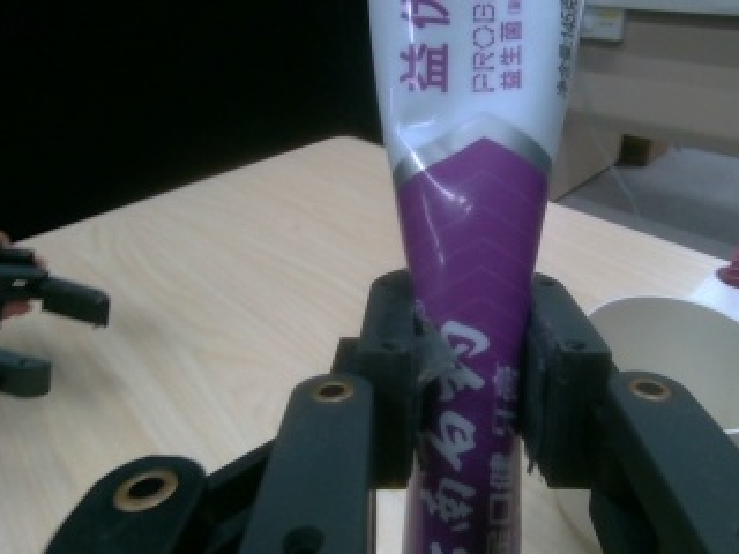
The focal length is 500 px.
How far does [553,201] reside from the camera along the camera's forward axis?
1814 mm

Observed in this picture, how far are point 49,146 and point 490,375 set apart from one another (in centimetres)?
112.5

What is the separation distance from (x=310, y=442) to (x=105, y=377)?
0.34 metres

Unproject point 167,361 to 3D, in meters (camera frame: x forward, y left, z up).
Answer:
(0.357, 0.137, -0.058)

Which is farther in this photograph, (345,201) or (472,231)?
(345,201)

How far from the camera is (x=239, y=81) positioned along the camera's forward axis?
1.39m

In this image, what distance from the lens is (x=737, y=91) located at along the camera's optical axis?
1216mm

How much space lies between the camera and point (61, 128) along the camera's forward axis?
3.287ft

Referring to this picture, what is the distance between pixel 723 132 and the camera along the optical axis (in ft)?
4.20

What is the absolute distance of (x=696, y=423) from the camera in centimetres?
5.7

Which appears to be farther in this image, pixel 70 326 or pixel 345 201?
pixel 345 201

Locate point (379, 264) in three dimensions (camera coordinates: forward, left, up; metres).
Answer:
(0.431, -0.010, 0.011)

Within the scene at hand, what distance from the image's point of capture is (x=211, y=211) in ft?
1.78

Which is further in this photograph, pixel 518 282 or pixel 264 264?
pixel 264 264

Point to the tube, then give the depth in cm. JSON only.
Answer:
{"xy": [472, 208], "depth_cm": 7.9}

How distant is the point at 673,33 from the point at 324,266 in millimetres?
1357

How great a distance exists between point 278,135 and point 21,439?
1373 mm

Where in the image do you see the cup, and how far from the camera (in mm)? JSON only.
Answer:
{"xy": [677, 356], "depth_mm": 215}

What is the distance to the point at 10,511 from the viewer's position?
10.79 inches
